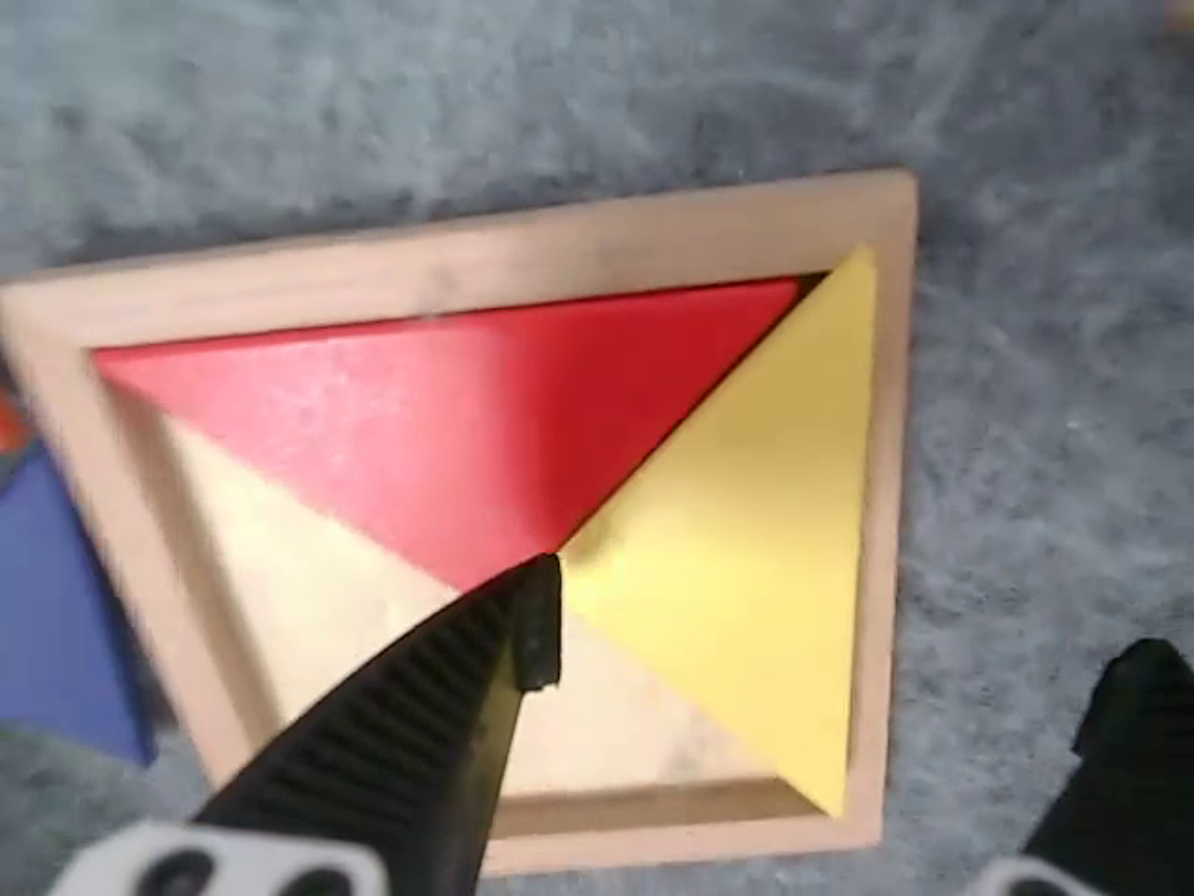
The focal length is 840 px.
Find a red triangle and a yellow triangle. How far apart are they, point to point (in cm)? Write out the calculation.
Red triangle: at (461, 437), depth ≈ 12.2 cm
Yellow triangle: at (715, 568), depth ≈ 13.1 cm
Gap across the image ≈ 4.3 cm
Depth gap = 13.1 - 12.2 = 0.9 cm
Distance = √(gap across the image² + depth gap²) = √(4.3² + 0.9²) = 4.4 cm
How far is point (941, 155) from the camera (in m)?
0.11
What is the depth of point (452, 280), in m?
0.11
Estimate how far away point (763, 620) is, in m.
0.14
